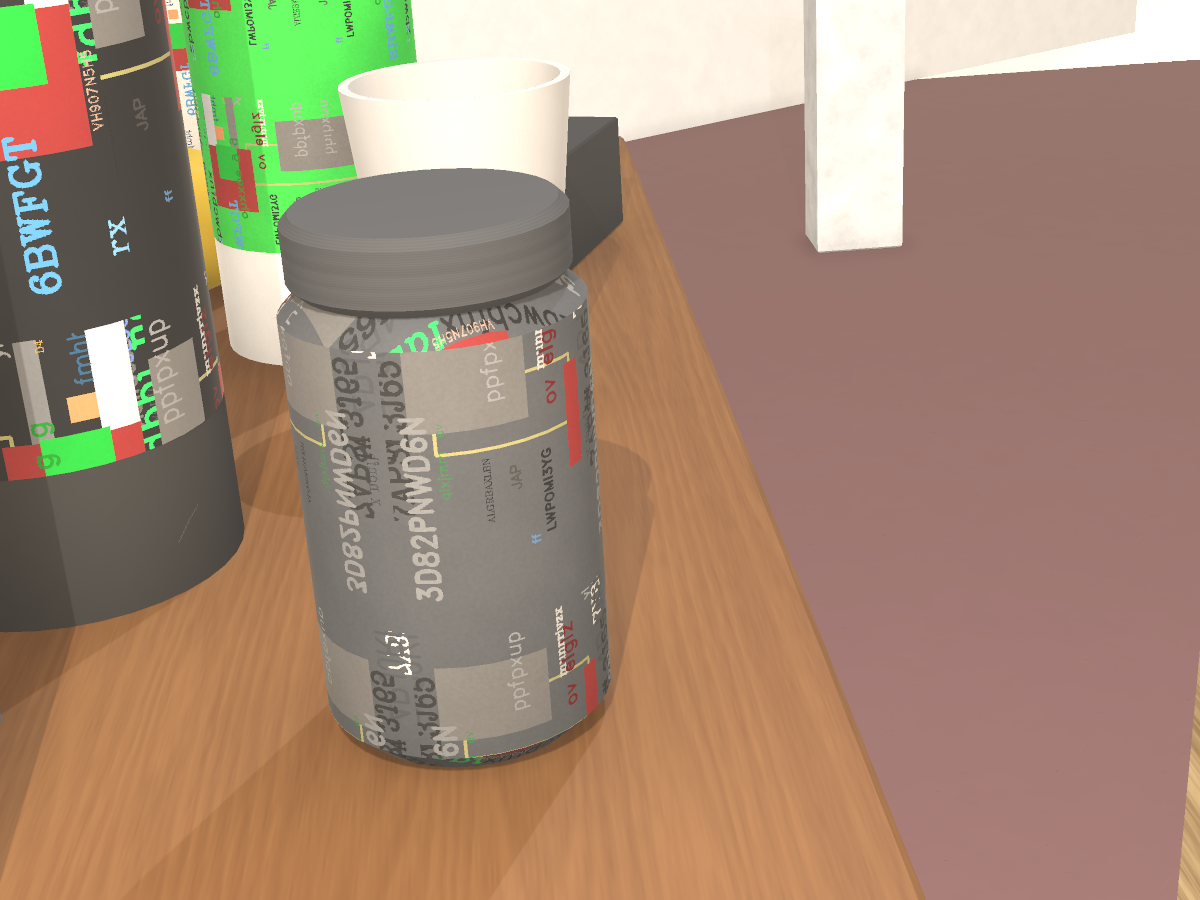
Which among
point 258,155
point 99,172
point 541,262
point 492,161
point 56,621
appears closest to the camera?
point 541,262

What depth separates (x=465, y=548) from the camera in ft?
1.062

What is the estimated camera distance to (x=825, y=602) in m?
2.110

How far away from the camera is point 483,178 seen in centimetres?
34.2

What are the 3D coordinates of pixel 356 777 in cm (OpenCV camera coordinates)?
(-5.0, 6.7, 34.8)

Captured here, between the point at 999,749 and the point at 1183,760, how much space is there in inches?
7.26

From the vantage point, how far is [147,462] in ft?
1.353

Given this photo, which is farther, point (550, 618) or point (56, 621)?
point (56, 621)

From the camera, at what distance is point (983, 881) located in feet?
5.219

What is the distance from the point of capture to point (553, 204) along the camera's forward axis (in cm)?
32.1

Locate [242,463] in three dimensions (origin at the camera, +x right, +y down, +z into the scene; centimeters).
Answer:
(-10.6, 0.4, 50.5)

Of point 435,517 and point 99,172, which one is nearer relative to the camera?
point 435,517

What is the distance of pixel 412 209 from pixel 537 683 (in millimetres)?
97

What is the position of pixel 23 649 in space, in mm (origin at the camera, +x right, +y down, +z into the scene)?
(-137, 48, 407)

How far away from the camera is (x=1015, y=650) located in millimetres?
1977

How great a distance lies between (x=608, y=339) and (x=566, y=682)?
0.851 feet

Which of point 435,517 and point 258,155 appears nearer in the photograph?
point 435,517

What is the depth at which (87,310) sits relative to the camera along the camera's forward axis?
392 millimetres

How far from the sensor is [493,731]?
340 millimetres

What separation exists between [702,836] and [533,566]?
6.1 cm

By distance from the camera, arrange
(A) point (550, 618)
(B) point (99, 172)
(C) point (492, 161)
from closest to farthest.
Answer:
(A) point (550, 618), (B) point (99, 172), (C) point (492, 161)

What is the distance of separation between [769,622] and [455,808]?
0.319 ft

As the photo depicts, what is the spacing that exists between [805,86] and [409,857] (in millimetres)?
3291
